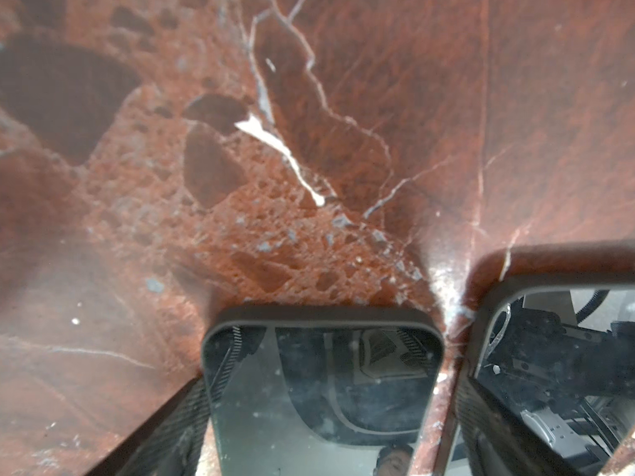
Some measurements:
Along the viewing direction, how far away is point x=579, y=452? (in mm) Reply in plain English.
Somewhere near 114 mm.
Please report the distance between the lens and point x=370, y=296. (in mm) Reply in plain English.
Estimated at 86 mm.
Please report the distance between the lens and point x=516, y=97. (in mm) Reply in plain English.
About 65 mm from the camera.
Distance of point x=110, y=447 from the lens? (in mm) Reply in plain English.
It's roughly 110 mm from the lens.
Give the depth of point x=421, y=144 relative to the camera. (in mm) Reply in plain English.
69 mm from the camera.
How far off is point x=218, y=220 from whoever took this picture? (in mm) Reply in plain English.
Somewhere near 75 mm.
Is point x=214, y=163 less than 50 mm away from where the picture was taken?
no
